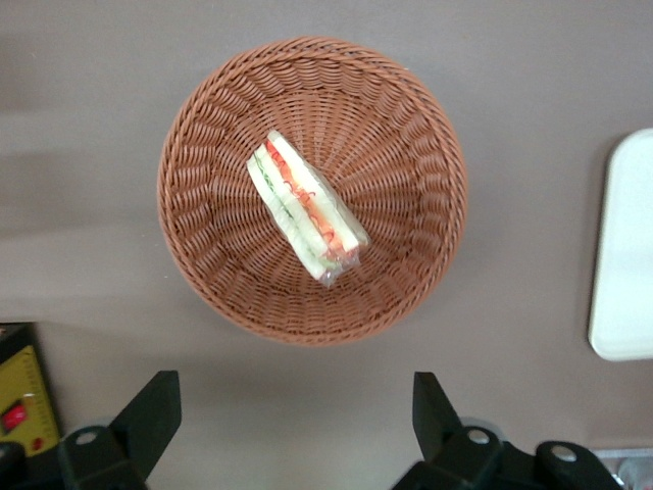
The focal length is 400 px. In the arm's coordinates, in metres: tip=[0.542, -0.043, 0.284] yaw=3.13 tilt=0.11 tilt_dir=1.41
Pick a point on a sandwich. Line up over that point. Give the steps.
Sandwich: at (305, 217)
Going straight down, the gripper lands at: (315, 263)
Gap right in the picture ≈ -0.009 m
Gap up in the picture ≈ 0.033 m
Picture right, in the arm's axes = (cos(yaw), sin(yaw)) = (cos(3.13), sin(3.13)) = (-1.000, 0.012)
Picture up, in the arm's axes = (-sin(yaw), cos(yaw)) = (-0.012, -1.000)
Move = gap right × picture right + gap up × picture up = -0.009 × (-1.000, 0.012) + 0.033 × (-0.012, -1.000) = (0.009, -0.033) m
Target = tip + move = (0.542, -0.043) + (0.009, -0.033) = (0.551, -0.076) m
Length of the move = √(0.009² + (-0.033)²) = 0.034 m
Lined up before moving (within 0.02 m)? 0.034 ≥ 0.02, so no
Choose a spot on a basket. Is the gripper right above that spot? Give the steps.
Basket: at (393, 163)
Going straight down, the gripper lands at: (315, 263)
Gap right in the picture ≈ 0.075 m
Gap up in the picture ≈ 0.071 m
Picture right, in the arm's axes = (cos(yaw), sin(yaw)) = (cos(3.13), sin(3.13)) = (-1.000, 0.012)
Picture up, in the arm's axes = (-sin(yaw), cos(yaw)) = (-0.012, -1.000)
Move = gap right × picture right + gap up × picture up = 0.075 × (-1.000, 0.012) + 0.071 × (-0.012, -1.000) = (-0.076, -0.070) m
Target = tip + move = (0.542, -0.043) + (-0.076, -0.070) = (0.466, -0.113) m
Length of the move = √((-0.076)² + (-0.070)²) = 0.103 m
Lined up (within 0.02 m)? 0.103 ≥ 0.02, so no
